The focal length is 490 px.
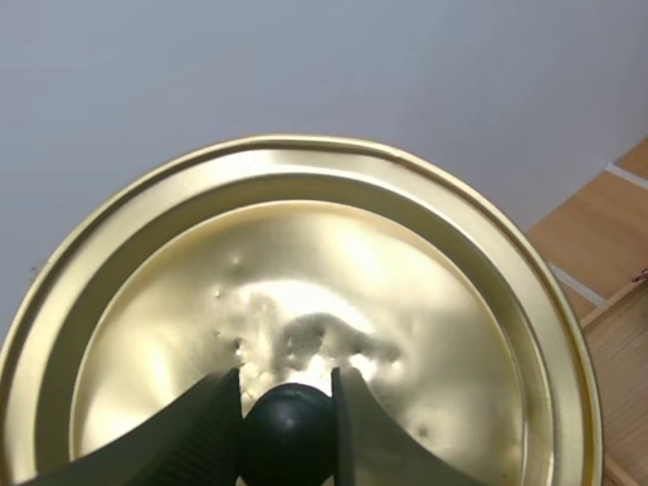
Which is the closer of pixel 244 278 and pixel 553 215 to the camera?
pixel 244 278

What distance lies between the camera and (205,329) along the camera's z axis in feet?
0.491

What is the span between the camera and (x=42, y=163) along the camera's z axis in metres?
0.337

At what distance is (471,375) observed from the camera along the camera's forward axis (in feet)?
0.469

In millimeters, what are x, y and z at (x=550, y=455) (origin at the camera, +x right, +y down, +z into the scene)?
(62, 58, 131)

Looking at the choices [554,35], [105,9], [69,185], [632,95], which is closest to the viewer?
[105,9]

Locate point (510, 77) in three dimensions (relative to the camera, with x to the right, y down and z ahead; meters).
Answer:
(0.185, -0.164, 0.486)

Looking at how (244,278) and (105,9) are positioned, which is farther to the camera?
(105,9)

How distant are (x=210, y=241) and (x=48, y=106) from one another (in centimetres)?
23.6

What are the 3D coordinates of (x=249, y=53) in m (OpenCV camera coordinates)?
(-0.054, -0.138, 0.362)

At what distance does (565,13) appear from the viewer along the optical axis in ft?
1.563

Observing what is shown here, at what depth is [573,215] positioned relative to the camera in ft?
2.025

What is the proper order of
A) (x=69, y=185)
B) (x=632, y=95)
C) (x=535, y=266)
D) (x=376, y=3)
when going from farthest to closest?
(x=632, y=95) > (x=376, y=3) > (x=69, y=185) > (x=535, y=266)

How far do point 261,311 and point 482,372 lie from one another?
0.069 metres

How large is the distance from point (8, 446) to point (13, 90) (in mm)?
252

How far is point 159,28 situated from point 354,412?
31.4 centimetres

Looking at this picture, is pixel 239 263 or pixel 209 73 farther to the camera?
pixel 209 73

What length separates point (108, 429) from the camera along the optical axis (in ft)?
0.476

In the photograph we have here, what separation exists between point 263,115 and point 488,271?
289 millimetres

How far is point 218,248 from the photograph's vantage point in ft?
0.505

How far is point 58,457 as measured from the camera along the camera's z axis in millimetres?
140

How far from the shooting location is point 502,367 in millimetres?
142

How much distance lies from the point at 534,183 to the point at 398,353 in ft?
1.680
